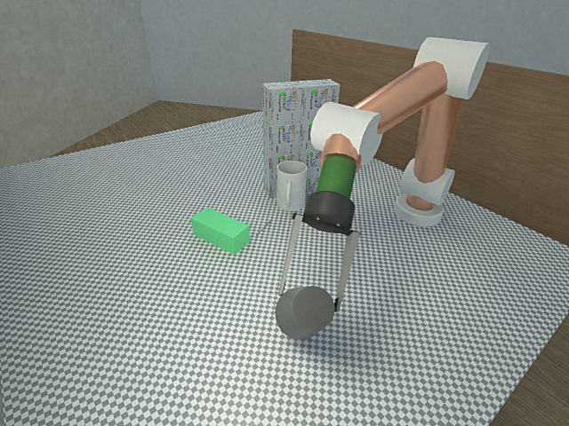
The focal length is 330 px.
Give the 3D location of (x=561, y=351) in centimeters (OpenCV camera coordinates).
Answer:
(114.9, 57.7, 137.3)

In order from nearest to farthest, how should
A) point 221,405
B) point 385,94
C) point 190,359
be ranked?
point 221,405 → point 190,359 → point 385,94

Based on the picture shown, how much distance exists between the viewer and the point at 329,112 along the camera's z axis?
58.1cm

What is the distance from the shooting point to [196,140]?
1.254 meters

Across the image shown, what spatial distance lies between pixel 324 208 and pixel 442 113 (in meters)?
0.334

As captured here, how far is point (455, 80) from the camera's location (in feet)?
1.855

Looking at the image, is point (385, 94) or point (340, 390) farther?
point (385, 94)

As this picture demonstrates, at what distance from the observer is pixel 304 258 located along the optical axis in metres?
0.733

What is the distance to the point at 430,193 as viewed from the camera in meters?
0.787

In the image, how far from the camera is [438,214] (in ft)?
2.711

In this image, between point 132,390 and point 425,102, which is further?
point 425,102

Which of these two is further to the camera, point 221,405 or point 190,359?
point 190,359

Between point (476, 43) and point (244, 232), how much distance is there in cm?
55.6

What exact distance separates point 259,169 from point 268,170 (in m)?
0.194

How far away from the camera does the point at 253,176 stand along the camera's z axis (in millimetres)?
1037

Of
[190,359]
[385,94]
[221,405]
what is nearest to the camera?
[221,405]

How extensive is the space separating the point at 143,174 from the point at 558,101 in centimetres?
115.2

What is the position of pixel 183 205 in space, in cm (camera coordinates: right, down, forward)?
(-27.3, -2.0, 89.4)

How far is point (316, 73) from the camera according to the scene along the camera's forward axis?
4.719 feet

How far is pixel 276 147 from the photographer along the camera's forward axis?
0.848 meters

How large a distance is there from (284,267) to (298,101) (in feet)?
1.537

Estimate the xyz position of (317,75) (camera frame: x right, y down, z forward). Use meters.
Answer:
(0.145, -0.598, 1.439)

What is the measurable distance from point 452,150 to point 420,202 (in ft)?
1.224
